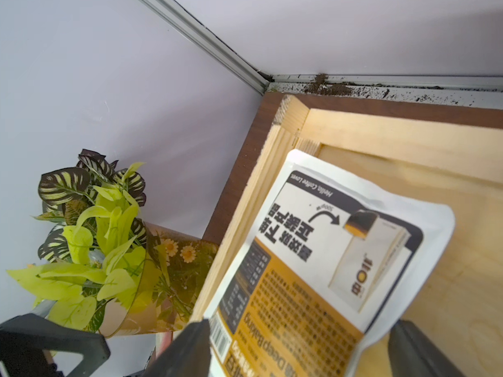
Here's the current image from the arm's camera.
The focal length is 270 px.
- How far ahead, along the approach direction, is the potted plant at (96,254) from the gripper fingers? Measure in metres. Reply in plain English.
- The remaining forward travel before the fingers are even with the potted plant at (96,254) is 0.217 m.
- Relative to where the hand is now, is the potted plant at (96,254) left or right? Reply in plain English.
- The lateral correction needed for the potted plant at (96,254) is to the left.
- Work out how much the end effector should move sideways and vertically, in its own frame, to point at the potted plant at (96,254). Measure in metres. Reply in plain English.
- To center the potted plant at (96,254) on the tool axis, the gripper moves 0.251 m left and 0.150 m down.
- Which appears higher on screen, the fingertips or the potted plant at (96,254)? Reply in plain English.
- The potted plant at (96,254) is higher in the image.
